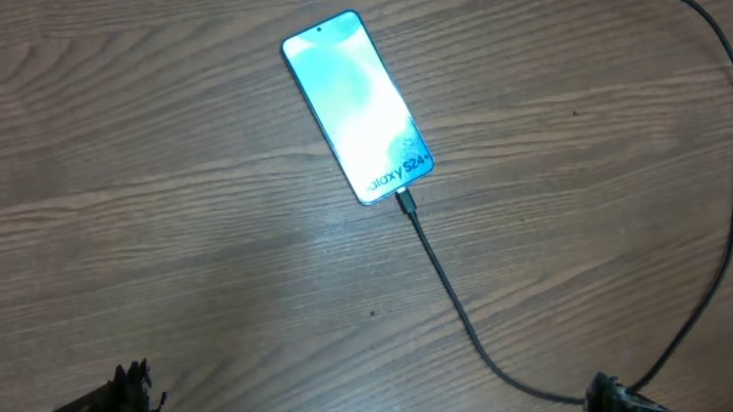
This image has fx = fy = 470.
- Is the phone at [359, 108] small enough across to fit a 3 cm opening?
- No.
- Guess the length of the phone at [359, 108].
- 15.7 cm.
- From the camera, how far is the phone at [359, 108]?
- 40.3 cm.
